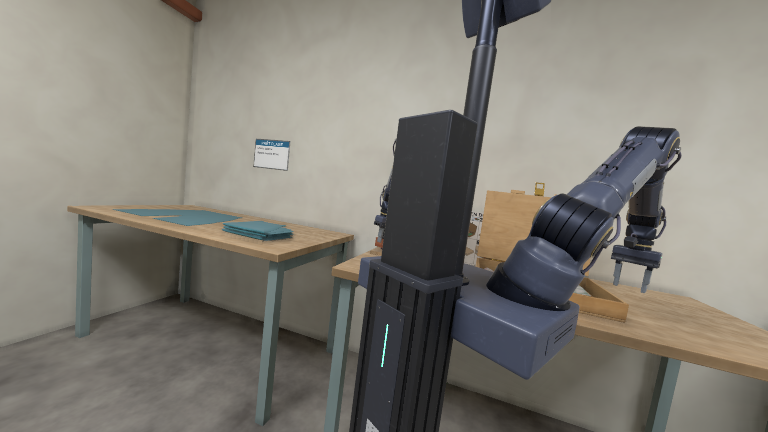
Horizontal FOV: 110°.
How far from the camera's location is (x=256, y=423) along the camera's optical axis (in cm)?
124.5

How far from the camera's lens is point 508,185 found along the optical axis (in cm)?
152.8

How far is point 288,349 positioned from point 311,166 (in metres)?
1.252

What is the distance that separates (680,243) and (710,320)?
47.2 centimetres

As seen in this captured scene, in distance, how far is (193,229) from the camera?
1.381 metres

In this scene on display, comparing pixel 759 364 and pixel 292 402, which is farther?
pixel 292 402

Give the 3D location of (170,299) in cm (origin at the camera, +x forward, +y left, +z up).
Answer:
(229.0, 179.5, -70.2)

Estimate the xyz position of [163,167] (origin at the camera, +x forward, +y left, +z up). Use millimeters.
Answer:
(2155, 1745, 384)

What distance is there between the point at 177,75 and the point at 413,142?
2.536m

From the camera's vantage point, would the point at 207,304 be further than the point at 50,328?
Yes

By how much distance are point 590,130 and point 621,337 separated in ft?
3.536

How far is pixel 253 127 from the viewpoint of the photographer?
6.802ft

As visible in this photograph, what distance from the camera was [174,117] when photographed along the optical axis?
217.7 cm

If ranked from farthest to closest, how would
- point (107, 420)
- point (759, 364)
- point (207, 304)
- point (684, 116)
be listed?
point (207, 304) > point (684, 116) > point (107, 420) > point (759, 364)

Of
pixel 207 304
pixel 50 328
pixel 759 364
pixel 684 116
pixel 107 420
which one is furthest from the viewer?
pixel 207 304

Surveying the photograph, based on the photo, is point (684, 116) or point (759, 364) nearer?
point (759, 364)

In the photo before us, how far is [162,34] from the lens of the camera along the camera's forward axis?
2.017 m

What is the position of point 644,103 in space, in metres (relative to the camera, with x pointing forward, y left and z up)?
(1.321, -1.264, 0.546)

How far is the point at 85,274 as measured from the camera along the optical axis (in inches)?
64.97

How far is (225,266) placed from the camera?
7.299 ft

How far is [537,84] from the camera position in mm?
1461

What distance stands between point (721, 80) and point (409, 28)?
153.2cm

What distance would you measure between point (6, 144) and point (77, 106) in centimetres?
38.7
